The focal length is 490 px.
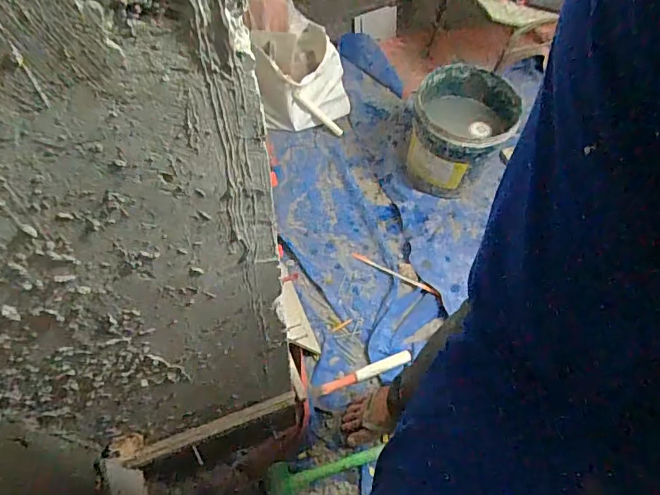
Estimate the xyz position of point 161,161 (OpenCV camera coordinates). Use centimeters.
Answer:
(-11.1, -5.7, 32.2)

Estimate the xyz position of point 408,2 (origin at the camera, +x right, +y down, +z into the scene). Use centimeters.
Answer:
(30.4, -94.8, 188.8)

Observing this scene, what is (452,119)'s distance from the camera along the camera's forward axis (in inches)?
60.62

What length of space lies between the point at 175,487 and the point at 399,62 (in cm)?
164.6

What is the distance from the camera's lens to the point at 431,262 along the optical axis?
150.1 cm

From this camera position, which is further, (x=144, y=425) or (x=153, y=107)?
(x=144, y=425)

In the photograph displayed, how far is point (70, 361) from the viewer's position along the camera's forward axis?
491 mm

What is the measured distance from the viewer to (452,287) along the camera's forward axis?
145.4 cm

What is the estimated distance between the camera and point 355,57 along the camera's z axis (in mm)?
1869

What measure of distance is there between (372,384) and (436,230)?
54.7 centimetres

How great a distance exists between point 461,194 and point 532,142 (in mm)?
1376

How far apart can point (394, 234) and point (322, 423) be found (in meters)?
0.629

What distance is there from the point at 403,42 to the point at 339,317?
1.204m

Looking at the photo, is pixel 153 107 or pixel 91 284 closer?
pixel 153 107

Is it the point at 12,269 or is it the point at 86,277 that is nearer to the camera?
the point at 12,269

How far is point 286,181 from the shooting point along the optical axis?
1.636 metres

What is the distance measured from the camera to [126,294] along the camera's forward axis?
42.9 centimetres

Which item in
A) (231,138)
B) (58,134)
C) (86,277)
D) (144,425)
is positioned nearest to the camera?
(58,134)

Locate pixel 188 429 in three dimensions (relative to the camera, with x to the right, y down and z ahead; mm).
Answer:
(-243, 313, 841)

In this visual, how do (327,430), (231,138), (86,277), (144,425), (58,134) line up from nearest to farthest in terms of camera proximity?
(58,134) → (231,138) → (86,277) → (144,425) → (327,430)

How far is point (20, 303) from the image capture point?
1.255 ft

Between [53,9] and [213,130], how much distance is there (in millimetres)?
112

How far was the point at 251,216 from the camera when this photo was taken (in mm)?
408
